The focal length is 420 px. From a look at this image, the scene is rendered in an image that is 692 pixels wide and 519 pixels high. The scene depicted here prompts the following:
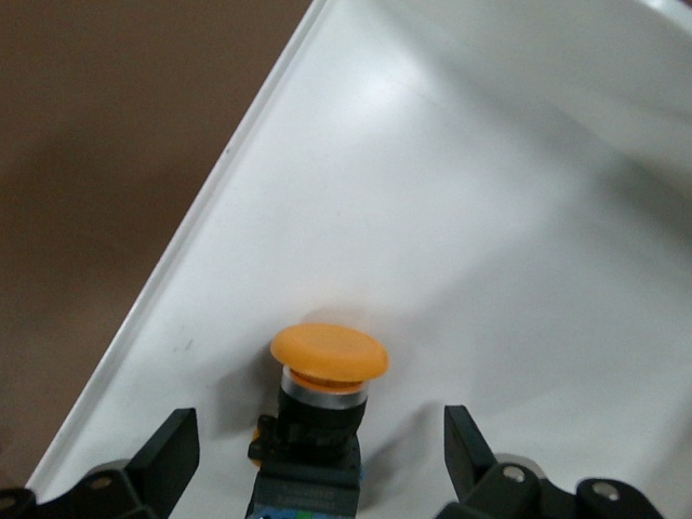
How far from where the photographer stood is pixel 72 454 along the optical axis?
0.541 feet

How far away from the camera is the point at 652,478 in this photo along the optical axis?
173 millimetres

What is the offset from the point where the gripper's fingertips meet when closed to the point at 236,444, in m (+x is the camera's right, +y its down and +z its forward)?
(-0.034, 0.013, 0.002)

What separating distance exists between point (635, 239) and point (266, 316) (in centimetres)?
14.6

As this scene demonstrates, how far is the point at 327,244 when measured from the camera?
0.157 meters

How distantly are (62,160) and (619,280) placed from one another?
217 mm

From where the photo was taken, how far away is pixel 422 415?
167mm

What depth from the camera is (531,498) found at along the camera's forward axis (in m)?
0.096

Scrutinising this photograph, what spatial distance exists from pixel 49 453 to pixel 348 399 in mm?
125

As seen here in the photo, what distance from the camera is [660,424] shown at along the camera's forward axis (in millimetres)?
171

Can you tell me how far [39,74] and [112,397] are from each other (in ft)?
0.403

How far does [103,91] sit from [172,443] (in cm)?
12.5

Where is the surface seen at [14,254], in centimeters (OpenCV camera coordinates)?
(-12.6, -0.2, 15.6)

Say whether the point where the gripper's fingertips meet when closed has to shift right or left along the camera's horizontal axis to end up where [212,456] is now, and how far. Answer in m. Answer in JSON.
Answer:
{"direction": "left", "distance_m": 0.044}

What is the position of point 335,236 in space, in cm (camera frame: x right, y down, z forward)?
(-0.5, -0.9, 15.7)

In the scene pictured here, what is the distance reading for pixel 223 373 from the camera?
0.531 ft

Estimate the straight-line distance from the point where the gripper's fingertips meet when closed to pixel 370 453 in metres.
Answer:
0.027

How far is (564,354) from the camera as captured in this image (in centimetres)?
16.6

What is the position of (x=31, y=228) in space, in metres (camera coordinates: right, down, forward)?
(-0.119, -0.012, 0.156)

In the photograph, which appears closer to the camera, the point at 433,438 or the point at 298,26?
the point at 298,26

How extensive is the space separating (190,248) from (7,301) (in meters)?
0.074

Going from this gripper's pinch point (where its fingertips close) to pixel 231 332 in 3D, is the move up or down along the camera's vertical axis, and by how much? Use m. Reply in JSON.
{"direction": "up", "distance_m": 0.032}

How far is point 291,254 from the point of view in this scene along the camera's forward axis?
157 millimetres
